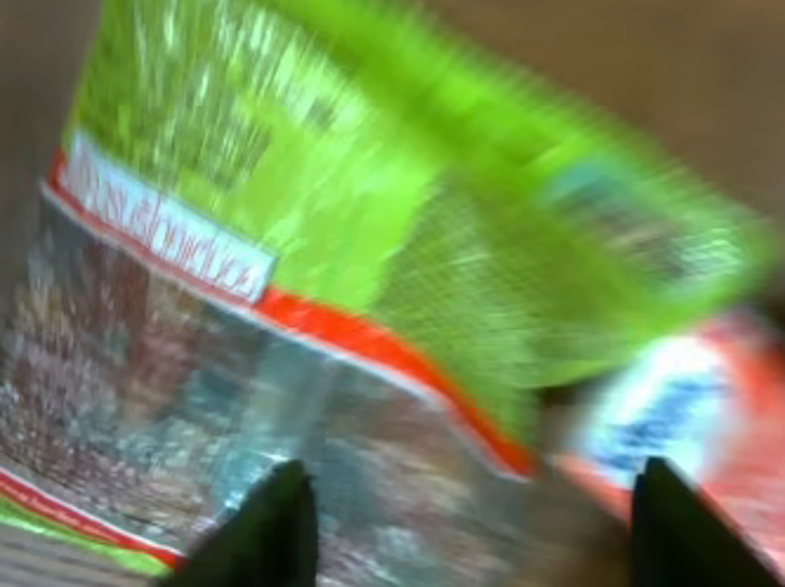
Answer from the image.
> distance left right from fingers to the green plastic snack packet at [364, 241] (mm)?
left 20 mm
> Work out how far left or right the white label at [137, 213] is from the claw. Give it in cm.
left 6.5 cm
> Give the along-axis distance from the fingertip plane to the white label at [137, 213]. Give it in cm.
~6.3 cm
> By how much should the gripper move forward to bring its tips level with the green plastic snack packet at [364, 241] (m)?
~0.056 m
